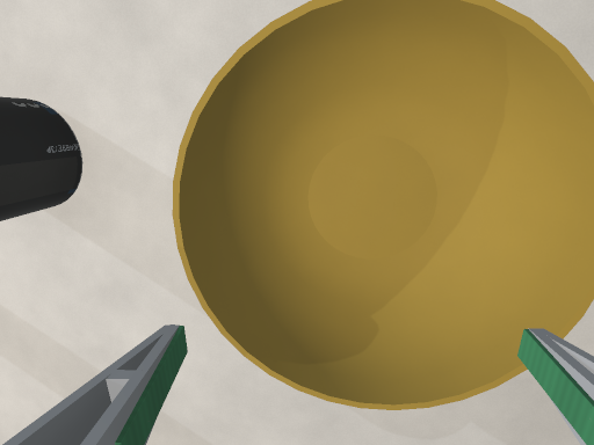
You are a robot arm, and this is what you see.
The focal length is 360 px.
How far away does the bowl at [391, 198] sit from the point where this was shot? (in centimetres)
19.7 cm
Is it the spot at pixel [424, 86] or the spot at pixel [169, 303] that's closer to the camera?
the spot at pixel [424, 86]
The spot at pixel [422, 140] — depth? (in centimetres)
18.6 cm
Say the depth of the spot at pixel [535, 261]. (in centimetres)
16.2 cm
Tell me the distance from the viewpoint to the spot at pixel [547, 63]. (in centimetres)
12.6 cm
